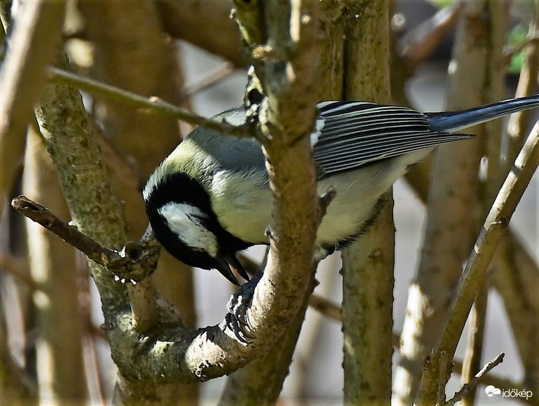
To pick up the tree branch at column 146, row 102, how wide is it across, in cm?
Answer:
About 0.4 centimetres.
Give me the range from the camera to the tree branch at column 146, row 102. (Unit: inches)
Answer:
About 11.6 inches.
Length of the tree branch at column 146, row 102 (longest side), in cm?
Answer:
About 6.3 centimetres.
